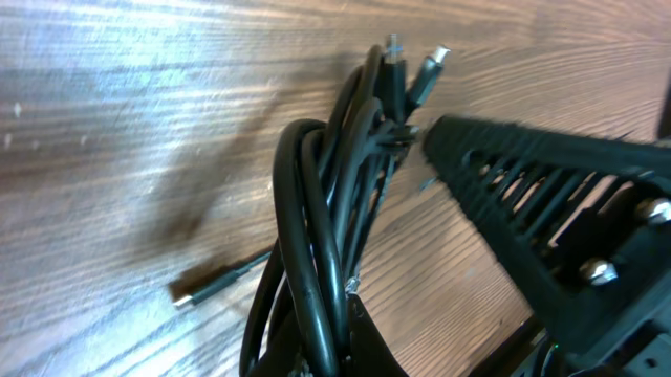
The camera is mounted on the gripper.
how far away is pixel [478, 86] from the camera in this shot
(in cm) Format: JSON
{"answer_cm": 26.7}
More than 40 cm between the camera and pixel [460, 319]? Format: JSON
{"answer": false}
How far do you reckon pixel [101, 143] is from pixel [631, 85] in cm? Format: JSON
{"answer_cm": 64.3}
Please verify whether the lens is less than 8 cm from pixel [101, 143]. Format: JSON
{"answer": false}
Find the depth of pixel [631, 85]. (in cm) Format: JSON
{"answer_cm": 48.7}
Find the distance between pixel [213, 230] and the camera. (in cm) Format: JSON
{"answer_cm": 15.9}
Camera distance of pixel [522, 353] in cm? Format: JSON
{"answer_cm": 33.7}
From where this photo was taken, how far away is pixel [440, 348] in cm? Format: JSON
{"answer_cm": 29.0}
